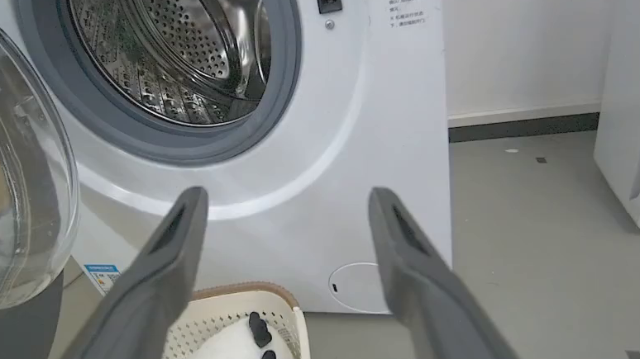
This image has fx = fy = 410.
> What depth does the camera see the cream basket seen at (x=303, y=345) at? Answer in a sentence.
From the lens, the cream basket seen at (x=303, y=345) is about 44.3 cm away.
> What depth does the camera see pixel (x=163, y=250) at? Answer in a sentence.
Measured from the camera, pixel (x=163, y=250) is 8.6 cm away.
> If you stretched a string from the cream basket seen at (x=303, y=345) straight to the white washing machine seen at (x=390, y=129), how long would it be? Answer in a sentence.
The real-world distance between the cream basket seen at (x=303, y=345) and the white washing machine seen at (x=390, y=129) is approximately 25.1 cm.
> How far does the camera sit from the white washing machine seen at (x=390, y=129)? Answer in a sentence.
The picture puts the white washing machine seen at (x=390, y=129) at a depth of 43.6 cm.
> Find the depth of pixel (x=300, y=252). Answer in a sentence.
Pixel (x=300, y=252) sits 56.7 cm from the camera.
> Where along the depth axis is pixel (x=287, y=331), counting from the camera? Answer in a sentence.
Along the camera's viewing axis, pixel (x=287, y=331) is 53.6 cm out.
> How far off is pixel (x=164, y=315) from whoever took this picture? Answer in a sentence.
Seen from the camera, pixel (x=164, y=315) lies at a depth of 7.8 cm.
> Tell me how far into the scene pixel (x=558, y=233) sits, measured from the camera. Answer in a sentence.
Judging by eye, pixel (x=558, y=233) is 73.1 cm from the camera.
